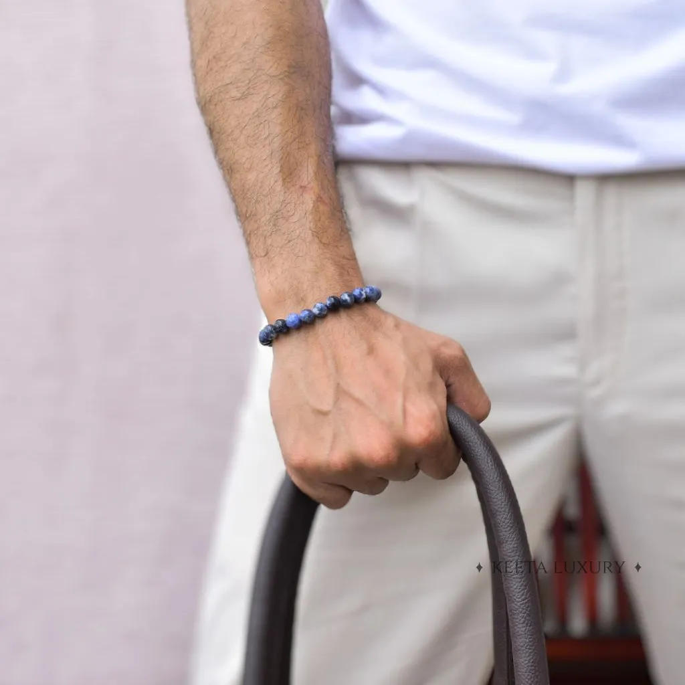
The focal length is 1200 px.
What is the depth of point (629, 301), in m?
0.688
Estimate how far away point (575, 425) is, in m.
0.704
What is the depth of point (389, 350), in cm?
61.5
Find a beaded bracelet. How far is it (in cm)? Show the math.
Position in the image: (318, 312)
Edges: (259, 336), (379, 288)
Apparent size = sqrt((379 - 259)^2 + (336 - 288)^2) = 129 px
Actual size ≈ 6.8 cm
Depth = focal length * actual size / apparent size = 1200 * 6.8 / 129 = 63.3 cm
